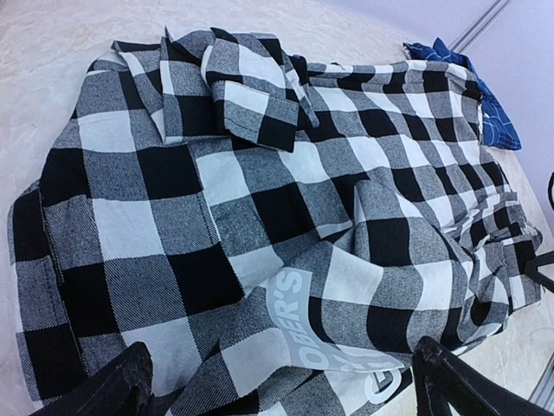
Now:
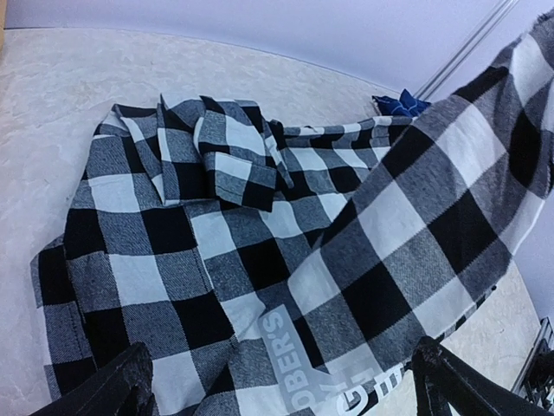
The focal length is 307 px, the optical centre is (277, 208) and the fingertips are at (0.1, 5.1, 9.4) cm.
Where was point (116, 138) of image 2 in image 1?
[112, 73]
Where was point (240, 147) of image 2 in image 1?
[255, 78]
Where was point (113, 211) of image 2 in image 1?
[103, 151]
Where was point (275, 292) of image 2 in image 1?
[296, 247]
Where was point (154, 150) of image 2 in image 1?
[155, 83]
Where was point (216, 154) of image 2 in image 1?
[226, 83]
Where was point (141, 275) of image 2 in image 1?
[131, 223]
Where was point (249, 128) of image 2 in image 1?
[267, 59]
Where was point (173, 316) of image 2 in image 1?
[168, 274]
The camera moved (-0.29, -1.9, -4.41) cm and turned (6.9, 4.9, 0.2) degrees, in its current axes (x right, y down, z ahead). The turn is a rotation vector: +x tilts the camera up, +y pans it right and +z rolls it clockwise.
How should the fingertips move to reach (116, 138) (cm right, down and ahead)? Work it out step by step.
Same point in image 1: (112, 73)
Lens distortion: too large to triangulate
Depth ~ 24.6 cm
Right of the camera ~ -14.6 cm
Down from the camera ~ -6.4 cm
Offset = (right, down, depth) - fingertips = (-14.6, -6.4, 24.6) - (0.1, 5.1, 9.4) = (-14.7, -11.5, 15.2) cm
Would closing now pinch that exact spot? no
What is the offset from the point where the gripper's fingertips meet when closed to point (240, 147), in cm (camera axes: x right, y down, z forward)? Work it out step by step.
Same point in image 1: (255, 78)
Lens distortion: too large to triangulate
Depth ~ 28.2 cm
Right of the camera = (x - centre x) * depth / focal length = (240 - 277) * 28.2 / 307 = -3.4 cm
Down from the camera = (y - centre y) * depth / focal length = (147 - 208) * 28.2 / 307 = -5.6 cm
Offset = (right, down, depth) - fingertips = (-3.4, -5.6, 28.2) - (0.1, 5.1, 9.4) = (-3.5, -10.7, 18.8) cm
Would closing now pinch that exact spot? no
